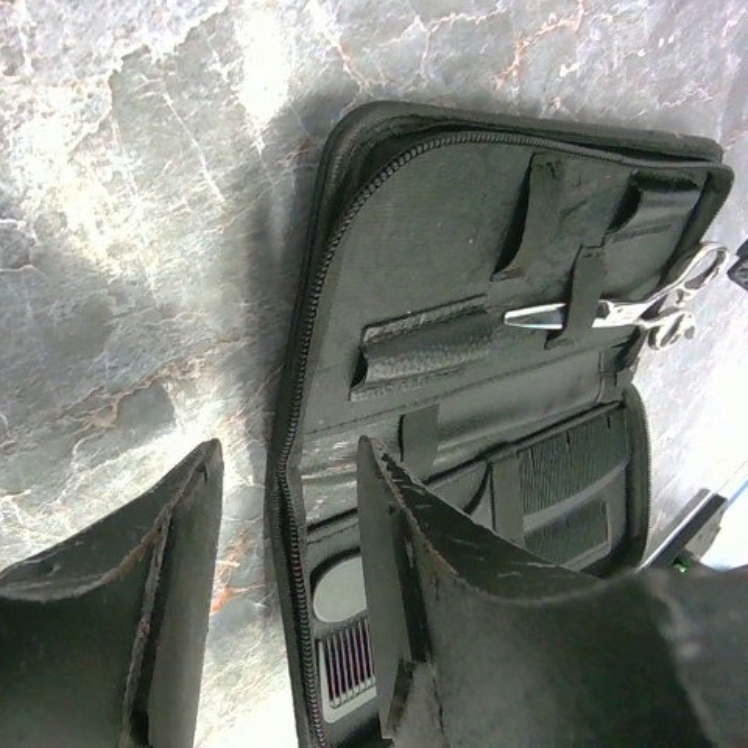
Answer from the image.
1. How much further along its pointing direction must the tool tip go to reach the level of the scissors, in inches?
5.0
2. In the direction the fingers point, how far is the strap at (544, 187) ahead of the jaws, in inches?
3.2
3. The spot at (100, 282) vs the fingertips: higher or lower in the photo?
higher
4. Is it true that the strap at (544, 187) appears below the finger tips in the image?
no
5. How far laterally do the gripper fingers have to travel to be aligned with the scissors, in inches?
right by 7.3
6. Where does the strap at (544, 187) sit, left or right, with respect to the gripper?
right
